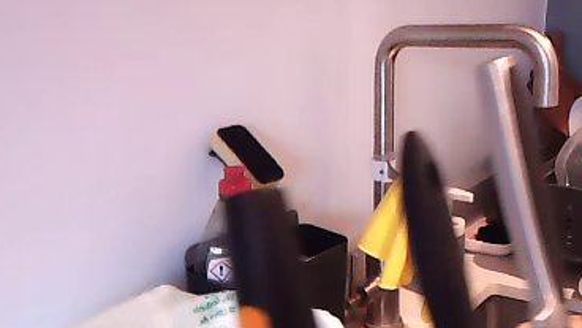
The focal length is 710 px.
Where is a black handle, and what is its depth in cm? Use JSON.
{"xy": [432, 240], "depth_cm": 26.4}
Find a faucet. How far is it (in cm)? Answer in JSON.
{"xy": [411, 35], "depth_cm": 78.2}
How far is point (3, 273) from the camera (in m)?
0.54
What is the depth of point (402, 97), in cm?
97.7
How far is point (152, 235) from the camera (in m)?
0.65
